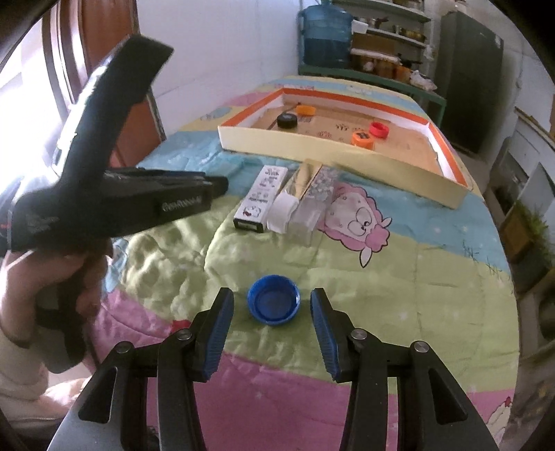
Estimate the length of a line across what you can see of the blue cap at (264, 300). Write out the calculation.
True span ≈ 3.2 cm
Opposite edges: (246, 300), (299, 300)
Apparent span = 299 − 246 = 53 px
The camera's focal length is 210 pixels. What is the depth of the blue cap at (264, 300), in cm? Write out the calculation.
Depth = focal length × true span ÷ apparent span = 210 × 3.2 ÷ 53 = 12.7 cm
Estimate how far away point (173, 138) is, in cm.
29.1
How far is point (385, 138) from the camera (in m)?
0.26
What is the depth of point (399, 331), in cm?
11.1
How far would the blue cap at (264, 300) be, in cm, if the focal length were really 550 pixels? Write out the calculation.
Depth = focal length × true span ÷ apparent span = 550 × 3.2 ÷ 53 = 33.2 cm
